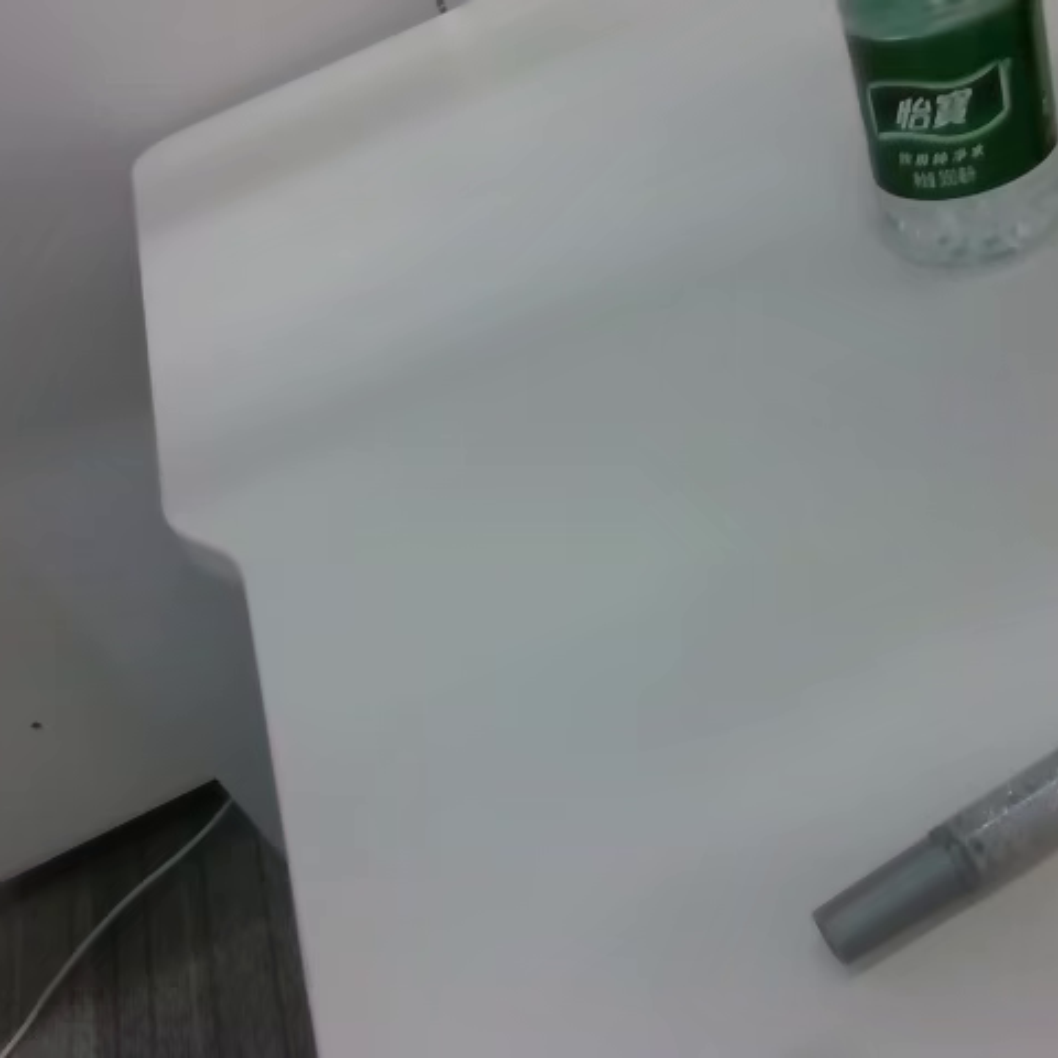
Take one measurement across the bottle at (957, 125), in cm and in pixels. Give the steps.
Actual span ~ 5.6 cm
Edges: (870, 137), (1054, 113)
Apparent span = sqrt((1054 - 870)**2 + (137 - 113)**2) = 186 px
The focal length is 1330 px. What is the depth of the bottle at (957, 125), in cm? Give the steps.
Depth = focal length * actual span / apparent span = 1330 * 5.6 / 186 = 40.0 cm
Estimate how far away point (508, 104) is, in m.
0.67
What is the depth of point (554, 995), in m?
0.29
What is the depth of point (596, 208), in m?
0.56
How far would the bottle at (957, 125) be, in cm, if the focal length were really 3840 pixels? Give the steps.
Depth = focal length * actual span / apparent span = 3840 * 5.6 / 186 = 115.6 cm
